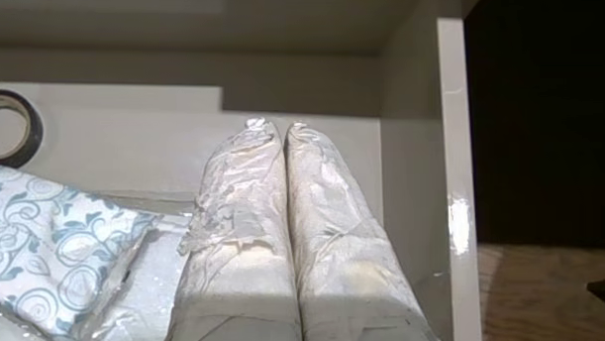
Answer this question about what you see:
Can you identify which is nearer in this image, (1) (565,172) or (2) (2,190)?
(2) (2,190)

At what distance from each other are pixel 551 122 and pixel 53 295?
876 millimetres

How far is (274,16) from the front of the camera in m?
0.473

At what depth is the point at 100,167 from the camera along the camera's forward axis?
0.503 m

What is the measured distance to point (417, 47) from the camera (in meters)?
0.441

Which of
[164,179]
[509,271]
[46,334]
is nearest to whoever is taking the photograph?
[46,334]

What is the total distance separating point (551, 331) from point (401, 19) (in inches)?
26.29

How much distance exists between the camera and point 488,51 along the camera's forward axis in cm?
106.5

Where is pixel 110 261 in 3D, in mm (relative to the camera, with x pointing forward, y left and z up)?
(404, 127, -60)

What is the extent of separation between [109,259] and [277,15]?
21.5 centimetres

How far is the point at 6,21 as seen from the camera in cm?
46.7

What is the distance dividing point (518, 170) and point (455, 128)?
0.677 metres

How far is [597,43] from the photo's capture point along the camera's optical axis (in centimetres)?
109.9

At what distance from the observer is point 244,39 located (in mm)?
513

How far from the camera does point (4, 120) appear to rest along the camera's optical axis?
499mm

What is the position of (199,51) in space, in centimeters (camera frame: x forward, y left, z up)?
(53.3, 8.9, 10.1)

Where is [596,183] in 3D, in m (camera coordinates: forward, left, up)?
(1.038, -0.449, -0.022)

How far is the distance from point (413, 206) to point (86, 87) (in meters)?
0.283

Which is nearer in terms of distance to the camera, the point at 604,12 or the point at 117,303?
the point at 117,303

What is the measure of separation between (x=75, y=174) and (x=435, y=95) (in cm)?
28.6

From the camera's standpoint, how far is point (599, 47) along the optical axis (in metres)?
1.097

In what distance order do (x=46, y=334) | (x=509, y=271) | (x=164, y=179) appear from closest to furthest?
(x=46, y=334), (x=164, y=179), (x=509, y=271)
